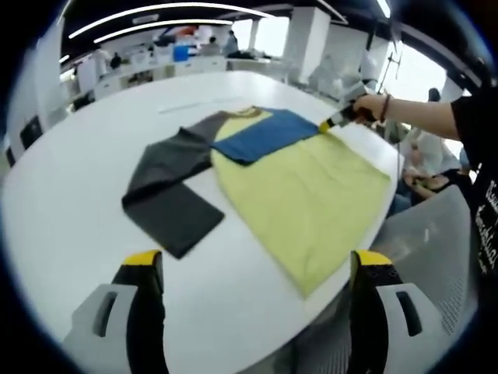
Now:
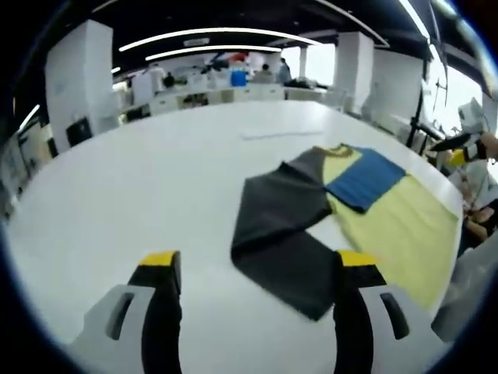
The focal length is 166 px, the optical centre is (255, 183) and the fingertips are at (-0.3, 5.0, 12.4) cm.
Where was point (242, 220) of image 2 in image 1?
[135, 176]
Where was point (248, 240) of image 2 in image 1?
[132, 191]
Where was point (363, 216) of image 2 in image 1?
[246, 168]
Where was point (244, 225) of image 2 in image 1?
[135, 180]
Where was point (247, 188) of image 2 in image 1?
[146, 152]
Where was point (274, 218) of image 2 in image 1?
[158, 173]
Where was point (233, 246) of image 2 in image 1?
[123, 197]
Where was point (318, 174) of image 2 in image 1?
[211, 135]
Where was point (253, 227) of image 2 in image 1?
[139, 181]
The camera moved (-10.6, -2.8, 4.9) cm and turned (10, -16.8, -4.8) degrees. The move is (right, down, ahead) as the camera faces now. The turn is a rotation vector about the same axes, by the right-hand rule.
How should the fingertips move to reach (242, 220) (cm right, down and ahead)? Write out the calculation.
Match in image 1: (135, 176)
Lens distortion: too large to triangulate
Estimated depth: about 21.0 cm
Right of the camera = (x - centre x) * depth / focal length = (242 - 255) * 21.0 / 166 = -1.6 cm
Down from the camera = (y - centre y) * depth / focal length = (220 - 183) * 21.0 / 166 = 4.7 cm
From the fingertips = (right, down, depth) - fingertips = (-1.6, 4.7, 21.0) - (-0.3, 5.0, 12.4) = (-1.3, -0.3, 8.6) cm
Between the fingers? no
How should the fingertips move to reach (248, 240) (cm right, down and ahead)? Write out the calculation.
Match in image 1: (132, 191)
Lens distortion: too large to triangulate
Estimated depth: about 18.1 cm
Right of the camera: about -0.8 cm
Down from the camera: about 6.5 cm
From the fingertips = (right, down, depth) - fingertips = (-0.8, 6.5, 18.1) - (-0.3, 5.0, 12.4) = (-0.5, 1.5, 5.7) cm
Between the fingers? no
